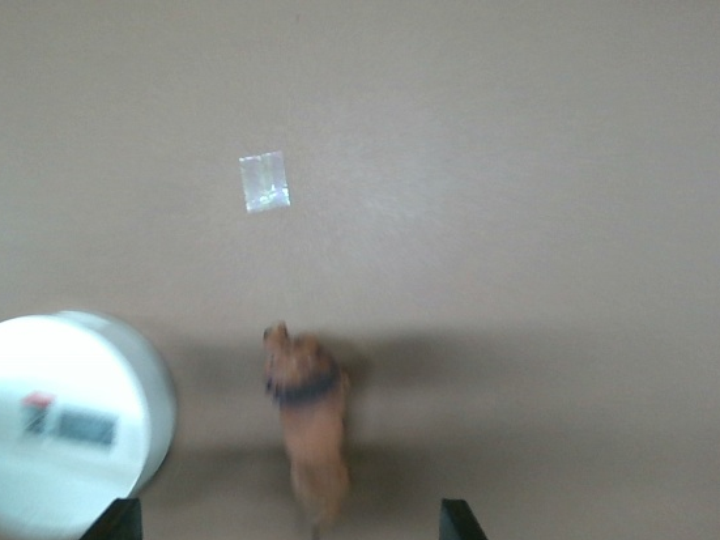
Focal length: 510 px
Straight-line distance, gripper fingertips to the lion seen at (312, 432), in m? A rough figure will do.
Approximately 0.07 m

